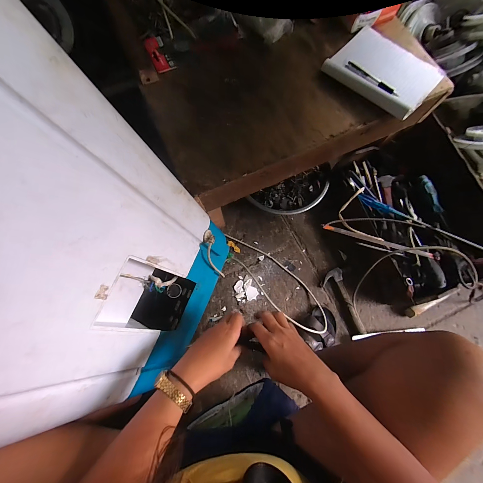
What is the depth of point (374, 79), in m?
0.51
